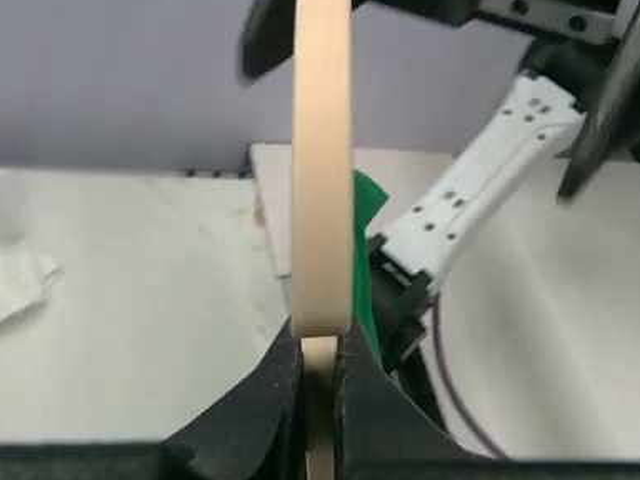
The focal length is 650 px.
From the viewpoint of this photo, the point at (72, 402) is 0.532 meters away.
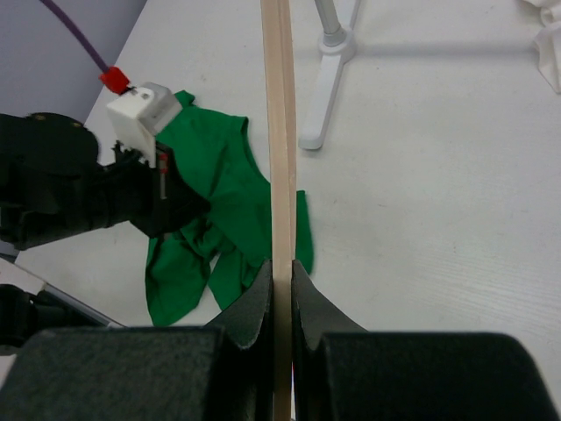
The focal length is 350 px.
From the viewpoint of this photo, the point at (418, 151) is 0.444 meters away.
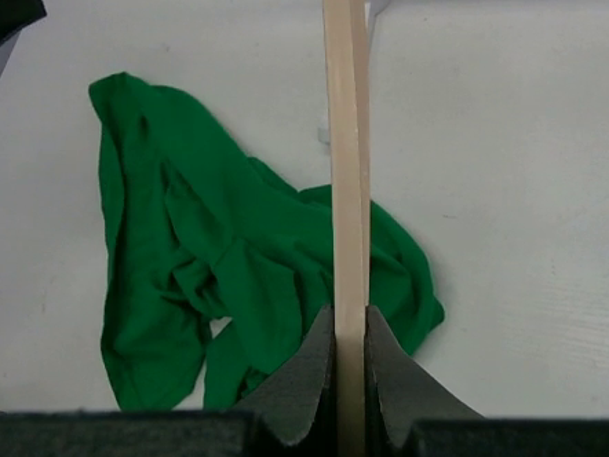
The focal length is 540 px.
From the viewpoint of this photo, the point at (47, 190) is 0.708 meters away.
